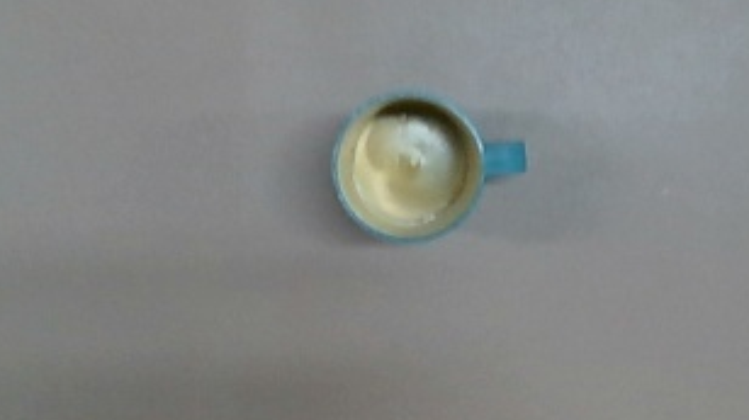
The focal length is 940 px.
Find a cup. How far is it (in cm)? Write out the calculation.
Location: (412, 161)
Opposite edges: (348, 214), (467, 118)
Apparent size = √((467 - 348)² + (214 - 118)²) = 153 px
True size ≈ 9.3 cm
Depth = focal length · true size / apparent size = 940 · 9.3 / 153 = 57.1 cm
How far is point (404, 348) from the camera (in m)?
0.61
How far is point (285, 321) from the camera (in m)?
0.61
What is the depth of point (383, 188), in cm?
59.6
